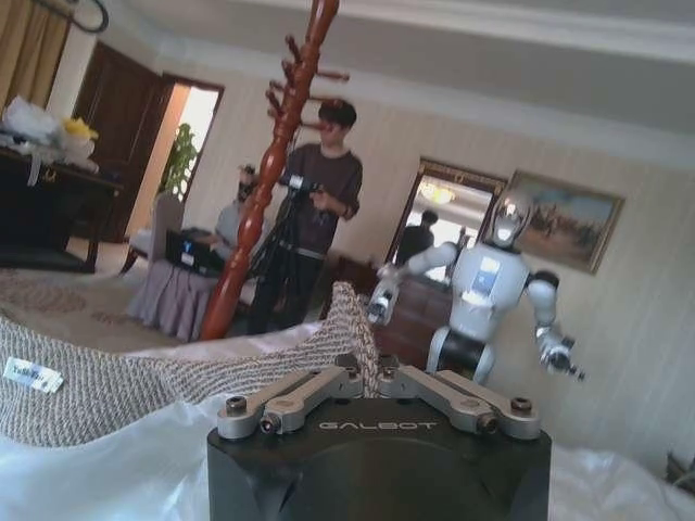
(1) So how much further back is point (206,16) than point (659,50), then?
Solution: Approx. 1.66 m.
(2) Which of point (673,185) or point (465,274) is the shorter distance from the camera?
Solution: Point (465,274).
(3) Please tell me the depth of point (224,294) as seen from the camera.
Solution: Approx. 1.46 m.
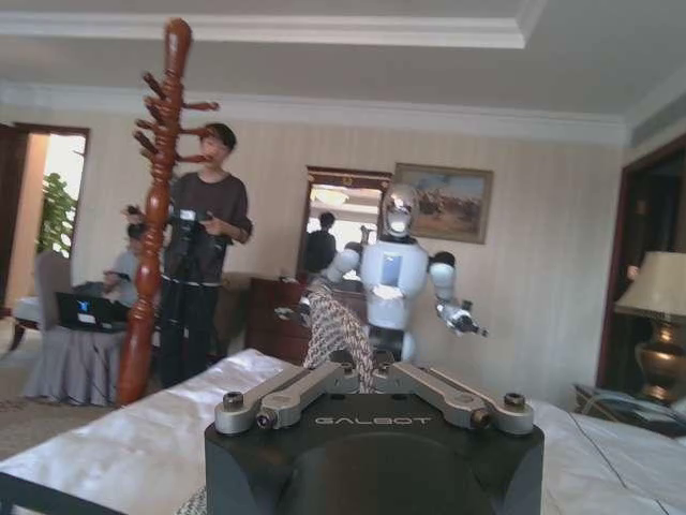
(4) Which of point (268,295) or point (397,252) is the shorter distance from the camera?
Solution: Point (397,252).
(5) Please tell me the depth of point (348,149) as seen from the camera.
Solution: Approx. 3.71 m.
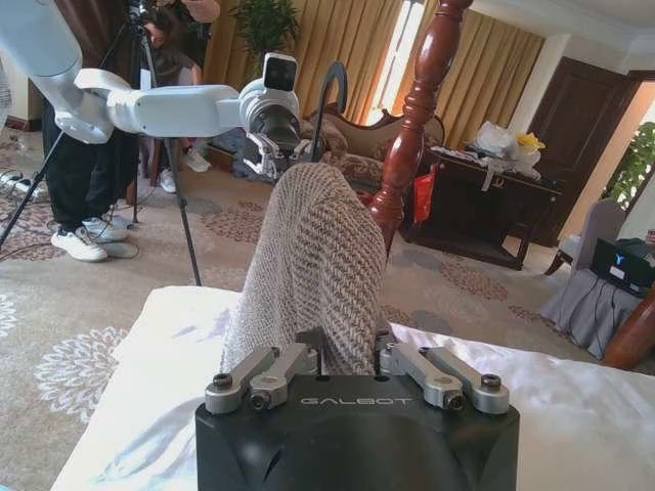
(6) Which of point (101,232) or point (142,191) is the shorter distance from the camera?
Solution: Point (101,232).
(7) Please tell me the depth of point (198,232) as seen from the camera.
Solution: Approx. 2.56 m.
